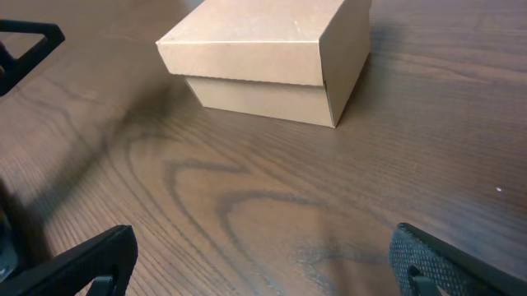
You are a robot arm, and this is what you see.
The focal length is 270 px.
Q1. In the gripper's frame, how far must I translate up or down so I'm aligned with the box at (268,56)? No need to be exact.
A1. 5 centimeters up

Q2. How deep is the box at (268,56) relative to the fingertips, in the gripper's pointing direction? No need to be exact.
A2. ~17 centimeters

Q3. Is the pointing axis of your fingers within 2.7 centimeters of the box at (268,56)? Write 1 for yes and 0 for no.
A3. 0

